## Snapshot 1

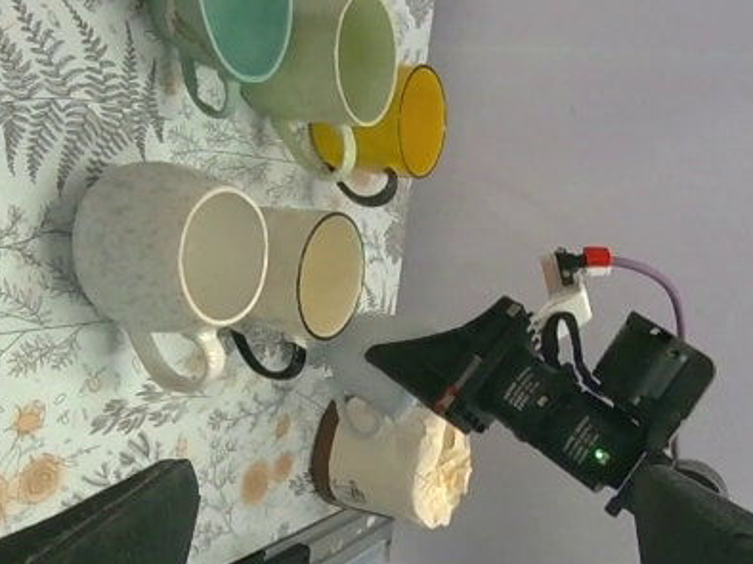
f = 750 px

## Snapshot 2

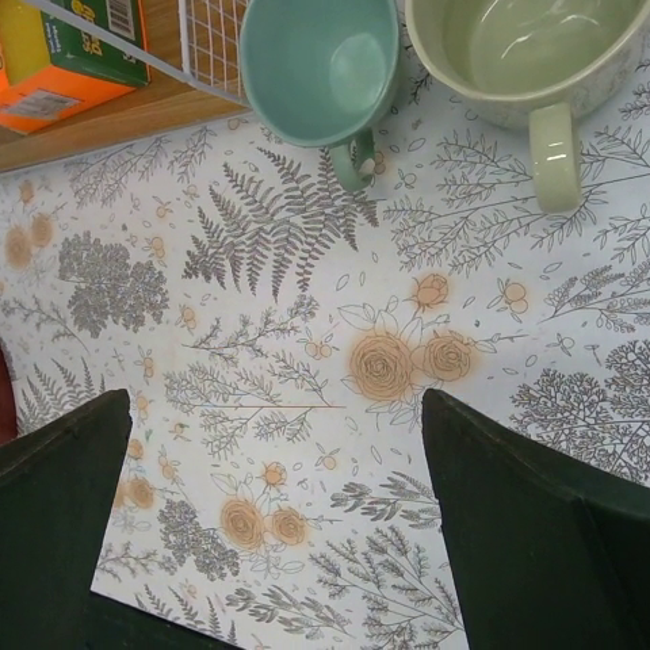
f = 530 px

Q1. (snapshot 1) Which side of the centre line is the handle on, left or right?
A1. Left

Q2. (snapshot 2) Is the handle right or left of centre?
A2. Right

